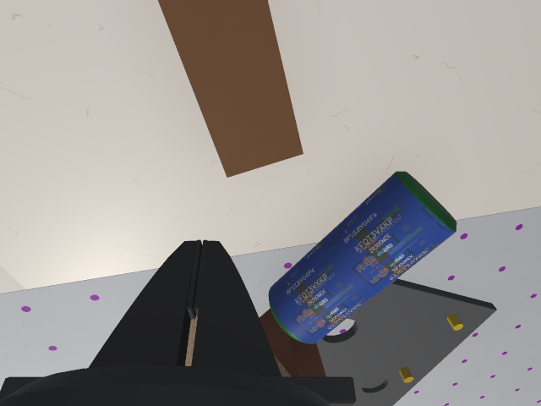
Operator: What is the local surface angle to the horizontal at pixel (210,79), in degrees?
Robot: 0
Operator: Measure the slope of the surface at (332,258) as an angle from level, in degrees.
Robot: 70
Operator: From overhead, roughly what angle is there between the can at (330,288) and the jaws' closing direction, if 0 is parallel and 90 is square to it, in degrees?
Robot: 49
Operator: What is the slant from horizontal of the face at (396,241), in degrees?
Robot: 31
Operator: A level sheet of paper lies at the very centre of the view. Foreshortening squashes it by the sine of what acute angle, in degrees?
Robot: 54
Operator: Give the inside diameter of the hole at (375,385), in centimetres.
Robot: 3
